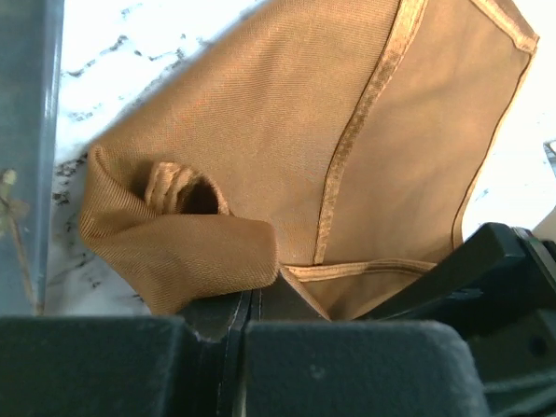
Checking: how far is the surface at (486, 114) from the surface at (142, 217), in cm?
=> 24.9 cm.
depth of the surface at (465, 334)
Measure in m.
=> 0.189 m.
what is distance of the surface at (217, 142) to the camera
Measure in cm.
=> 12.0 cm.
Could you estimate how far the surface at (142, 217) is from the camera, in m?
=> 0.106 m.
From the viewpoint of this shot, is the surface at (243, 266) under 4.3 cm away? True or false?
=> False.
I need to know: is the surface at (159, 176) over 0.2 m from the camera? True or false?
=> False.
